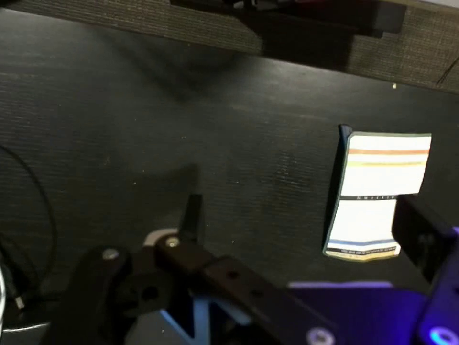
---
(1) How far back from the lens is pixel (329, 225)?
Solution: 391 mm
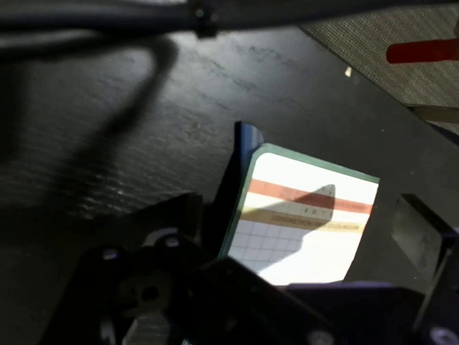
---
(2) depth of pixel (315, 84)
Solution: 170 mm
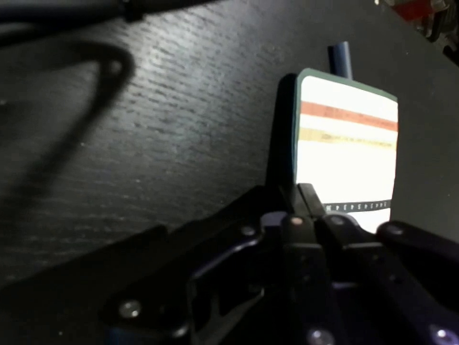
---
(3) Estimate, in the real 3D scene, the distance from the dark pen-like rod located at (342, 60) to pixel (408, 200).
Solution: 128 mm
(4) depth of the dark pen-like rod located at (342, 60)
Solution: 192 mm
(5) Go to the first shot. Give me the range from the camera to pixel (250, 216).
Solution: 374 mm
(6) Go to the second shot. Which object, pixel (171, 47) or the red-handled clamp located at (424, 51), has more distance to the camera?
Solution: the red-handled clamp located at (424, 51)
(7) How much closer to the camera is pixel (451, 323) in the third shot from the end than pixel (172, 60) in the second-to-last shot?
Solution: 66 mm
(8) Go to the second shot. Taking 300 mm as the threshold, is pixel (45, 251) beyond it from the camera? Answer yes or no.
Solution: no
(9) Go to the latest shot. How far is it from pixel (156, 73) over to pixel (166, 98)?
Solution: 10 mm
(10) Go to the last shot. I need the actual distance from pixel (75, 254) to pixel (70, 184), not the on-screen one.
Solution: 26 mm
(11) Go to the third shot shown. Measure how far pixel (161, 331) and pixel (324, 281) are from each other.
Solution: 42 mm
